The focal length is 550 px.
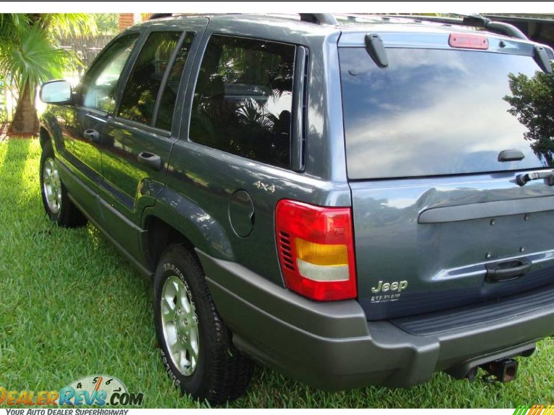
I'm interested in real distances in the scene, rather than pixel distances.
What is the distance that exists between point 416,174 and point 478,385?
5.23 ft

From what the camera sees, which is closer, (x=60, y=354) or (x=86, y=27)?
(x=60, y=354)

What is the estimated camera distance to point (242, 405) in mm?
2908

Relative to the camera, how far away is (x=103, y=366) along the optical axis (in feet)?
10.3

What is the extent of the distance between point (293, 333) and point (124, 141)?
187 centimetres

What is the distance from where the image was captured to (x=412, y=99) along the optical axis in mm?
2307

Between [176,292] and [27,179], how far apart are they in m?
4.85

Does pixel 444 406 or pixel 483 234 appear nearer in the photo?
pixel 483 234

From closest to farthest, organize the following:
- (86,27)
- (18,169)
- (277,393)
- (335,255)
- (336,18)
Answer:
(335,255) → (336,18) → (277,393) → (18,169) → (86,27)

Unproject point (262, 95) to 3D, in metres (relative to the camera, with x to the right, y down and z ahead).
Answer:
(-0.07, -0.50, 2.46)

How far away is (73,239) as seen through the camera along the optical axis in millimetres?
5017

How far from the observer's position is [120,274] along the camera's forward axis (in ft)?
14.4

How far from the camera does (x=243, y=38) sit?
267 cm

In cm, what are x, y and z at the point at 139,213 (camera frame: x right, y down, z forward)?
(-80, 3, 322)

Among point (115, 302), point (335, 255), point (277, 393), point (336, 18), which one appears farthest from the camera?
point (115, 302)

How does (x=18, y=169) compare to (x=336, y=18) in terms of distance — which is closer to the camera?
(x=336, y=18)

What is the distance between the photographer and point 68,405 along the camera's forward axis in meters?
2.90

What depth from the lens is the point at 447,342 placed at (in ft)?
7.07

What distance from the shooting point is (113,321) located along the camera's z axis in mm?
3666

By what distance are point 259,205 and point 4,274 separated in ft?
9.55

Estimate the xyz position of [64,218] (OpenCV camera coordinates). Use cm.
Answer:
(-200, 10, 520)

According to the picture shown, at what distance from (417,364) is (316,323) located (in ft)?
1.39

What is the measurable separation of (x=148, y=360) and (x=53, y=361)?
55 centimetres
